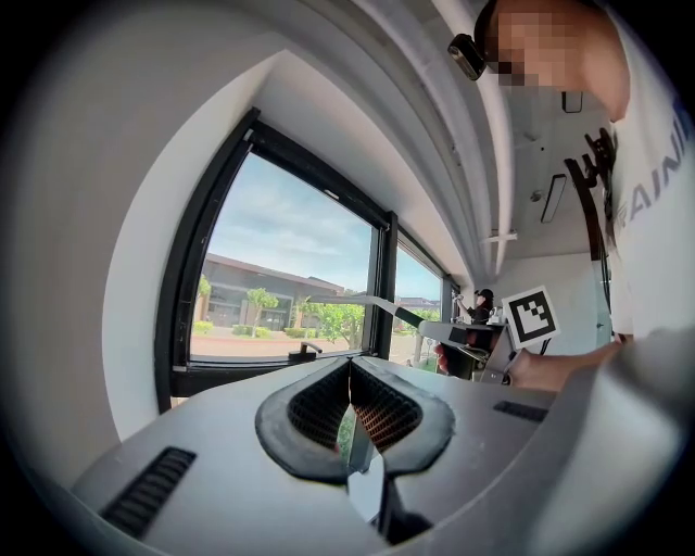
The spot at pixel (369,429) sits 8.0 cm from the camera.
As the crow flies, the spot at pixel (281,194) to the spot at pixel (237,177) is 18.9 cm.
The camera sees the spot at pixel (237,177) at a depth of 48.3 cm.
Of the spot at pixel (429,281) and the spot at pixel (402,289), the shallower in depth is the spot at pixel (402,289).
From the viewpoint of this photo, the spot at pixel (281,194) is 61.5 cm away.
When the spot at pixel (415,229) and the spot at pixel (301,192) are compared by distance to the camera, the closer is the spot at pixel (301,192).
